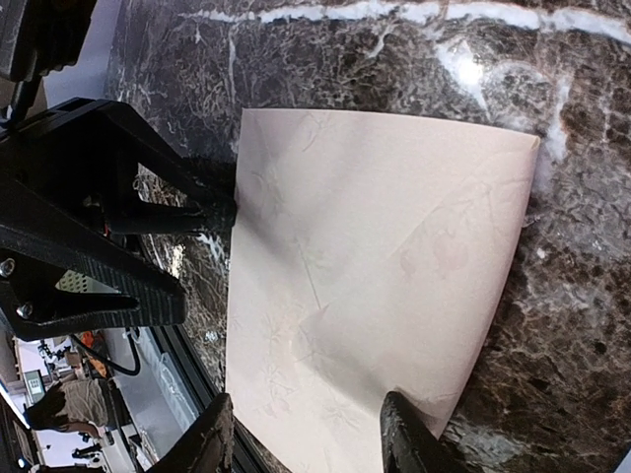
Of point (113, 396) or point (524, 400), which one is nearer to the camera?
point (524, 400)

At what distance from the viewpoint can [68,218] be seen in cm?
8.2

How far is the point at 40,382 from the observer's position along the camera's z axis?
7.661 feet

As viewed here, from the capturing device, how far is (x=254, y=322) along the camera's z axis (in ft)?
0.465

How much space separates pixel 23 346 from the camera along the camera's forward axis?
2.406 m

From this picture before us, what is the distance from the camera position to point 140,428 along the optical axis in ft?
1.599

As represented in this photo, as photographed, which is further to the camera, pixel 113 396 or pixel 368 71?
pixel 113 396

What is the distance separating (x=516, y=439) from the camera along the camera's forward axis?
0.065 m

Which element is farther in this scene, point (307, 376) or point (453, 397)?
point (307, 376)

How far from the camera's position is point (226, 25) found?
13.8cm

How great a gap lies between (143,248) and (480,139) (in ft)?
0.887

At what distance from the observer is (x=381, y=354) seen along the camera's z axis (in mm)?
93

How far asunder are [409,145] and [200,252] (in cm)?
13.2

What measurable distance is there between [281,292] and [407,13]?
0.335 feet

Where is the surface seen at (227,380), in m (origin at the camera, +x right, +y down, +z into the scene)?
(-0.044, 0.079, 0.172)

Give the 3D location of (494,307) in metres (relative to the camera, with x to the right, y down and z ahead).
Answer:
(0.044, 0.016, 0.069)

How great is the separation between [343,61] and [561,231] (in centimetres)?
7.6

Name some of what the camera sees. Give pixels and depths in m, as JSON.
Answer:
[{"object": "envelope", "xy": [374, 247], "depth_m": 0.091}]
